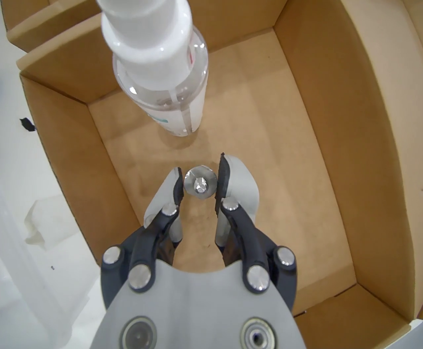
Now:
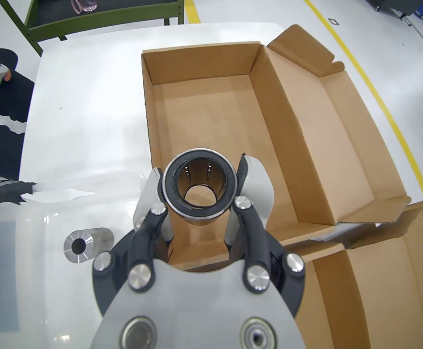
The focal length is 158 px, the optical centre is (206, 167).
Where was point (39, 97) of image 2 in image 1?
out of view
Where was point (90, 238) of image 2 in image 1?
out of view
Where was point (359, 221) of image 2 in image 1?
out of view
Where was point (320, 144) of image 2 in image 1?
out of view
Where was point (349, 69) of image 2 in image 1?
out of view
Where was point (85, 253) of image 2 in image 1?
out of view
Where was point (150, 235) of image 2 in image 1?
on the gripper
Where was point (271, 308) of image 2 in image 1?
on the gripper
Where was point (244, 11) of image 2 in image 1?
out of view
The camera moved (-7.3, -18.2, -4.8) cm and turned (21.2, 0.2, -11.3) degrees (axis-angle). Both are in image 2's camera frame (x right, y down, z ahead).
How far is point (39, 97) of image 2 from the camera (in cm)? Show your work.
In image 1: out of view, so can't triangulate
Depth ≈ 29.1 cm
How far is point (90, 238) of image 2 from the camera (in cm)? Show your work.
In image 1: out of view, so can't triangulate
Depth ≈ 18.1 cm
